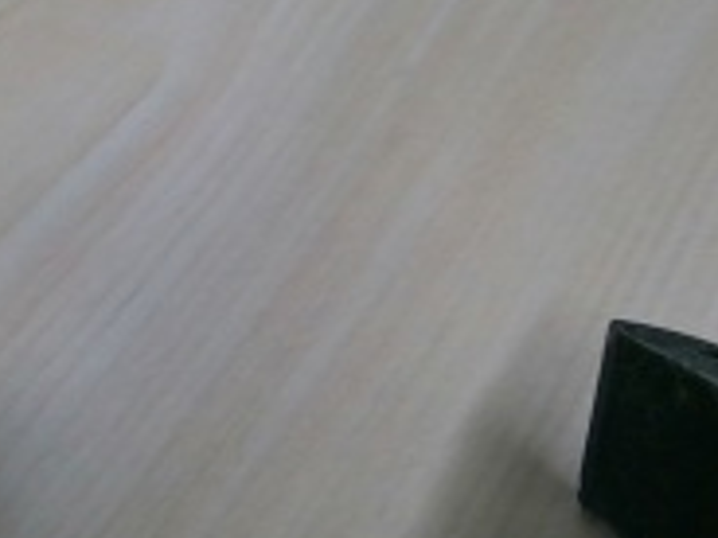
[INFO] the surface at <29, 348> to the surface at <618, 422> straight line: 7.1 cm
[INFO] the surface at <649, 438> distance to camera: 8.9 cm
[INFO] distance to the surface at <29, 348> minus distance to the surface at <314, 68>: -3.1 cm
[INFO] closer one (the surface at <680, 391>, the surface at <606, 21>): The surface at <680, 391>
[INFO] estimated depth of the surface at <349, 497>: 10.6 cm
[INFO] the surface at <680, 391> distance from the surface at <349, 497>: 4.0 cm
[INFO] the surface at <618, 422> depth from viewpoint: 9.2 cm
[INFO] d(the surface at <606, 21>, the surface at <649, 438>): 8.6 cm
